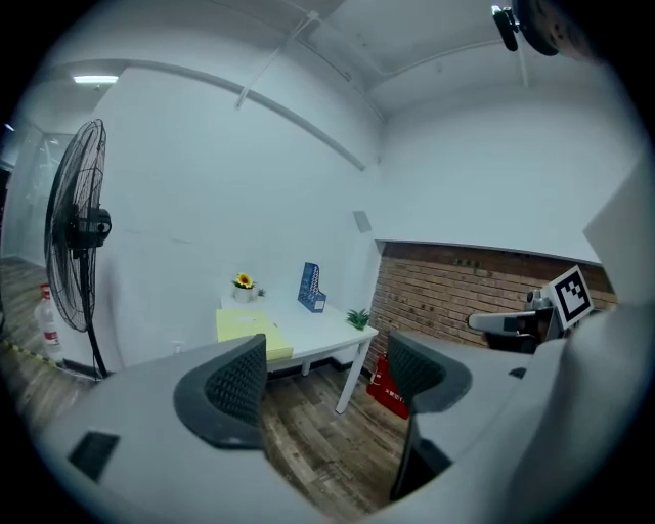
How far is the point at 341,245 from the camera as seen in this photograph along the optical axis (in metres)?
1.381

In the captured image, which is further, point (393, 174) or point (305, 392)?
point (393, 174)

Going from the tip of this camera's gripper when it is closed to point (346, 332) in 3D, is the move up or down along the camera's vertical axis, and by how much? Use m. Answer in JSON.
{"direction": "down", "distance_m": 0.336}

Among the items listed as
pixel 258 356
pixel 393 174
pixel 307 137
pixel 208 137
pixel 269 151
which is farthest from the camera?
pixel 393 174

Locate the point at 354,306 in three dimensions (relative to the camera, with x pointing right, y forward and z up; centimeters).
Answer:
(25.4, 141.9, -43.6)

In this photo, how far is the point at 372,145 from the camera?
140.0cm

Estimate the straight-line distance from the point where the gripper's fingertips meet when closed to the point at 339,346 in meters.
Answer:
0.652

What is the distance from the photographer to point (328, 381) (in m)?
1.223

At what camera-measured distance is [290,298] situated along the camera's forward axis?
1128 millimetres

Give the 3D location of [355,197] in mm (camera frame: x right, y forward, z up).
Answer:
(270, 1423, 621)

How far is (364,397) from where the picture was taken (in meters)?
1.072

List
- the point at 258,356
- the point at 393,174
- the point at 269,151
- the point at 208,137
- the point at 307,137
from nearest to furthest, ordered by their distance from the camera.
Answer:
the point at 258,356
the point at 208,137
the point at 269,151
the point at 307,137
the point at 393,174

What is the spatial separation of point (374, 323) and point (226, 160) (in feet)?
5.823

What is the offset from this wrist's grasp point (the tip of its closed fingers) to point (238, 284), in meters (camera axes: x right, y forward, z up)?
(-0.502, 0.675, -0.077)

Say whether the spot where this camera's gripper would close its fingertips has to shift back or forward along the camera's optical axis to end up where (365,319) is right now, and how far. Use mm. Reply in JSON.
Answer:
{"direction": "forward", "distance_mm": 759}

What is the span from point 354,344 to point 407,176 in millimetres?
1445

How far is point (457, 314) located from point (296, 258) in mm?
1278

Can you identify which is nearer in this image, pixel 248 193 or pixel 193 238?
pixel 193 238

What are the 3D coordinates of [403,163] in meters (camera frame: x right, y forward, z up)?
(0.743, 1.275, 0.957)

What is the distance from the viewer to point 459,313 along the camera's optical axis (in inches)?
35.40

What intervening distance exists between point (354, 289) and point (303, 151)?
1265mm

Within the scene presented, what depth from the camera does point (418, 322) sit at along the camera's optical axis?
1.120m

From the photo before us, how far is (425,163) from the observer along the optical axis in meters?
1.108

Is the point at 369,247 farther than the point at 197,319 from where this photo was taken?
Yes

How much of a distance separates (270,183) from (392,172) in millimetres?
1174

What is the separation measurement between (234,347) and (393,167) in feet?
5.831

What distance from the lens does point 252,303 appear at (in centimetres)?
86.8
